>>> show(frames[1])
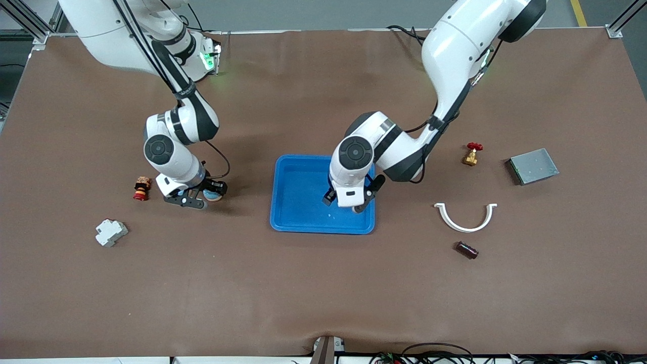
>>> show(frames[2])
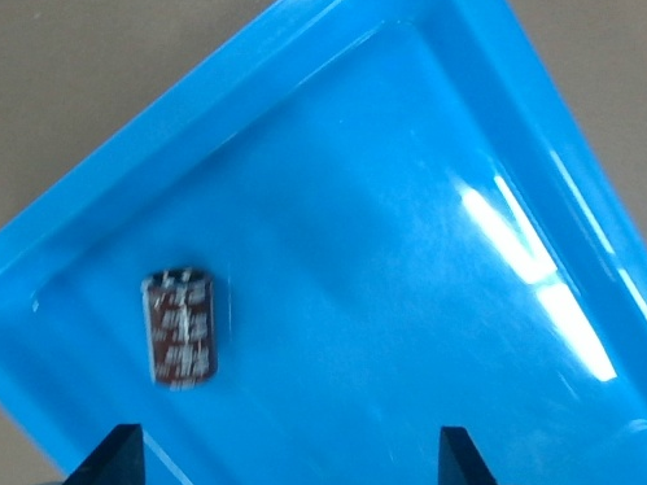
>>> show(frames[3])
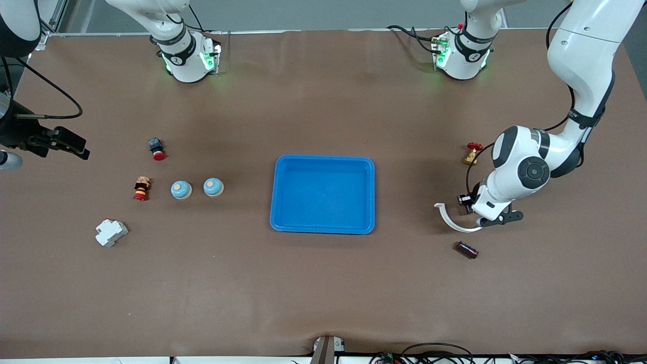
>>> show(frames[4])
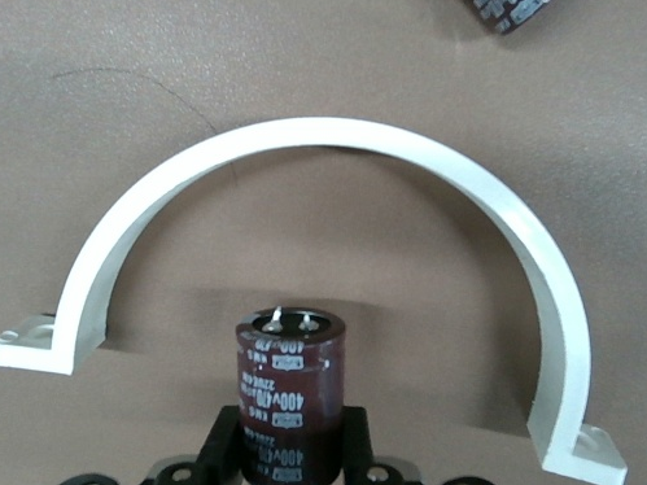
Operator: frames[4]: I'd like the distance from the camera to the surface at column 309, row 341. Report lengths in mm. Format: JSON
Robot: {"estimate_mm": 125}
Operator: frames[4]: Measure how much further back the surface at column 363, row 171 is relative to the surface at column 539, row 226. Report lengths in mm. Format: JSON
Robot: {"estimate_mm": 25}
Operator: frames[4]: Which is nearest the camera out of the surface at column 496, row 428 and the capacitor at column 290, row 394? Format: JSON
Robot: {"estimate": "capacitor at column 290, row 394"}
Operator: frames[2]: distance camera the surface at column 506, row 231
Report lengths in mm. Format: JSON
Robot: {"estimate_mm": 215}
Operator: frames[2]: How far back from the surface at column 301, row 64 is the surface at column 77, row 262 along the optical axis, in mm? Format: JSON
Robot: {"estimate_mm": 39}
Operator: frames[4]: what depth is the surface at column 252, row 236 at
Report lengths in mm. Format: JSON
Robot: {"estimate_mm": 165}
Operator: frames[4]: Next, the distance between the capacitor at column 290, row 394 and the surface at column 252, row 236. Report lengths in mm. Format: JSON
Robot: {"estimate_mm": 59}
